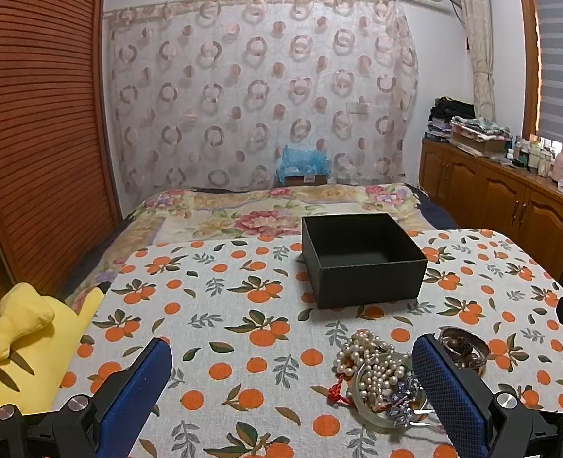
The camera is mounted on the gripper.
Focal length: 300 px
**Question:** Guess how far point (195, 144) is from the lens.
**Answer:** Looking through the camera, point (195, 144) is about 2.08 m away.

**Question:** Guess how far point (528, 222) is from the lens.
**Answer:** Looking through the camera, point (528, 222) is about 1.15 m away.

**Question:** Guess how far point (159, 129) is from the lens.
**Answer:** Looking through the camera, point (159, 129) is about 2.00 m away.

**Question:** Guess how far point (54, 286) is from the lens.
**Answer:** Looking through the camera, point (54, 286) is about 0.74 m away.

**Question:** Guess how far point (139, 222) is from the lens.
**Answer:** Looking through the camera, point (139, 222) is about 1.18 m away.

